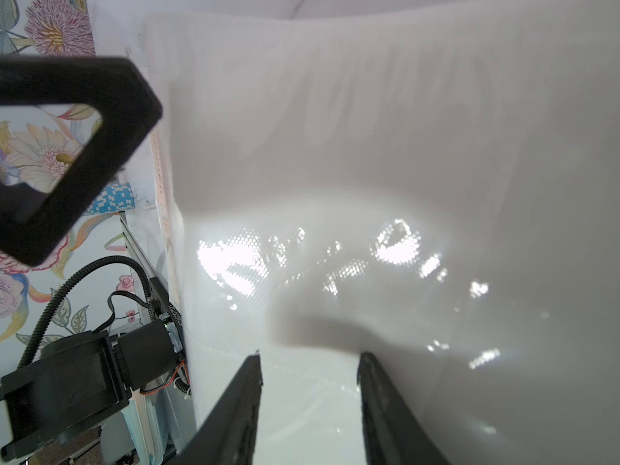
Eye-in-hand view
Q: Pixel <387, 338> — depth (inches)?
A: 3.7 in
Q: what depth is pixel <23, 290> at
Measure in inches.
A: 18.6 in
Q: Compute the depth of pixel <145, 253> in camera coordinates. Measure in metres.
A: 0.417 m
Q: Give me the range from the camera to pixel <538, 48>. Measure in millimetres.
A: 52 mm
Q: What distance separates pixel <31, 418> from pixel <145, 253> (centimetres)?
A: 22.0 cm
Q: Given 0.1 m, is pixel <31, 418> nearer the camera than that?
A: no
